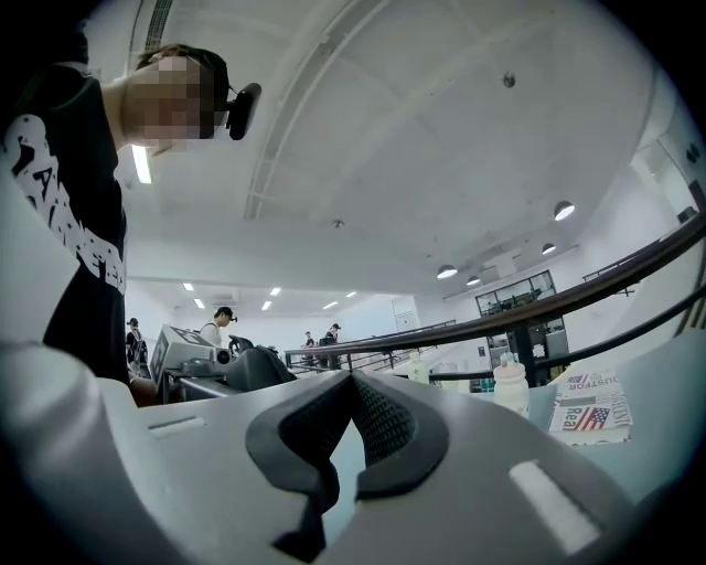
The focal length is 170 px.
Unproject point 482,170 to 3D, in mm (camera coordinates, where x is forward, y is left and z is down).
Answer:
(2440, -2609, -2353)

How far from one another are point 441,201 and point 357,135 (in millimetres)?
2392

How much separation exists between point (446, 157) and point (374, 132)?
139.3 centimetres

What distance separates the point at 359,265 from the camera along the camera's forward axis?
4.17 metres

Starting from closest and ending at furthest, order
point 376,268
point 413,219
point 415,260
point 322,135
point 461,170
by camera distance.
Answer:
point 322,135 < point 461,170 < point 413,219 < point 376,268 < point 415,260

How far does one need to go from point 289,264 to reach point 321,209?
1284 millimetres

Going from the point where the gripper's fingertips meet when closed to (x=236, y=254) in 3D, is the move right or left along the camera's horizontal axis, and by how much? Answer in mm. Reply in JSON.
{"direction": "left", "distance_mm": 2066}

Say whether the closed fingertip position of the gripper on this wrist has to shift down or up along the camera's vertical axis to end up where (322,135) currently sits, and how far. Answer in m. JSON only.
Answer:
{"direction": "up", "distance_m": 2.173}

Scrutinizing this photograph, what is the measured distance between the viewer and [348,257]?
3.99m

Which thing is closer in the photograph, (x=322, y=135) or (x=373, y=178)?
(x=322, y=135)

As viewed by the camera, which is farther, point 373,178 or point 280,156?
point 373,178

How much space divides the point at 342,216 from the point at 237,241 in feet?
7.07

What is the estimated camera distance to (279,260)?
3060 millimetres

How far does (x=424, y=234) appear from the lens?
436.1 cm

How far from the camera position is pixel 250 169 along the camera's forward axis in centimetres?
189.5

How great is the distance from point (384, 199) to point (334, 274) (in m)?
1.95

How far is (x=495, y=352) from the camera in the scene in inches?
234.04

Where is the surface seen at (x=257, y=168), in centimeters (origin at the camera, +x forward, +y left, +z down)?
(189.4, 136.7, -170.3)

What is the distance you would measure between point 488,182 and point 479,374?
13.707ft

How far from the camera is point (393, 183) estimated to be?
2818mm

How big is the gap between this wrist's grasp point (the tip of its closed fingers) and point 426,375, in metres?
0.47

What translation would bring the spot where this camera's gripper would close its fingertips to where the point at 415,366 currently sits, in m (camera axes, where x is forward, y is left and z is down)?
(0.360, -0.198, 0.192)

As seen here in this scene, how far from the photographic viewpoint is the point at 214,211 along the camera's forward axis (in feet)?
7.61

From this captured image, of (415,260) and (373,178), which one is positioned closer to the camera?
(373,178)

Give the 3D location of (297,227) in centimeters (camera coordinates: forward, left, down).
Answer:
(332.9, 118.5, -125.9)

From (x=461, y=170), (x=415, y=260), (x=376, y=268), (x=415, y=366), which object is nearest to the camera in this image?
(x=415, y=366)

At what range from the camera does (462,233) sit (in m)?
4.37
